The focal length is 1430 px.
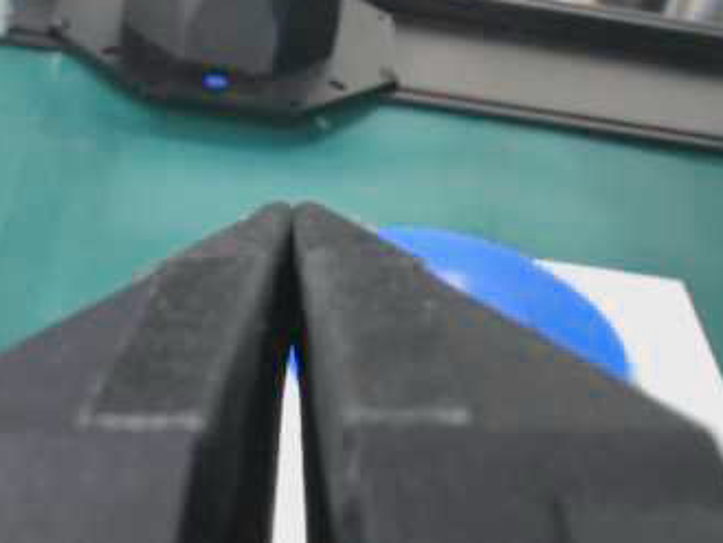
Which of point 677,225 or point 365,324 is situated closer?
point 365,324

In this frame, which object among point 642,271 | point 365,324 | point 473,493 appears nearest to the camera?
point 473,493

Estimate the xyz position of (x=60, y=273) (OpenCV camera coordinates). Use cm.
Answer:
(-13.5, 0.1, 63.5)

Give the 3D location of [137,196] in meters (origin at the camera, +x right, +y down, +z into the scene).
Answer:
(-0.111, -0.037, 0.701)

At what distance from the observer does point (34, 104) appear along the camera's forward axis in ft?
2.488

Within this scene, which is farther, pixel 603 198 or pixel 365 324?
pixel 603 198

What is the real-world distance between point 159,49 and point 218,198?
126 millimetres

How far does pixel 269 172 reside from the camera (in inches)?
29.23

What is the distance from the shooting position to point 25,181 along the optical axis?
0.694m

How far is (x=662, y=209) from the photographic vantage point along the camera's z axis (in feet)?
2.574

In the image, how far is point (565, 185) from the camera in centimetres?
78.9

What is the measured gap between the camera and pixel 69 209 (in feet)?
2.226

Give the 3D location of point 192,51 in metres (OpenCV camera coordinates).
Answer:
(-0.094, -0.122, 0.784)

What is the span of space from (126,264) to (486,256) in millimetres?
169

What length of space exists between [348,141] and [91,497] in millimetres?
715

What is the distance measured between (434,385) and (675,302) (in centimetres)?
63.5

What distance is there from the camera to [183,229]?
68.3cm

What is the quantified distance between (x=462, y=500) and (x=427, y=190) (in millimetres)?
683

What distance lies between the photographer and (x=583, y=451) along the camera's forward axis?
81 millimetres

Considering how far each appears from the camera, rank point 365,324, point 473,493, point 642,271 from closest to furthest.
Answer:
point 473,493 < point 365,324 < point 642,271

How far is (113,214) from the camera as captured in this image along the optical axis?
2.244 feet

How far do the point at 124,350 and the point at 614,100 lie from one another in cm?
81.9

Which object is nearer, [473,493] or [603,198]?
[473,493]
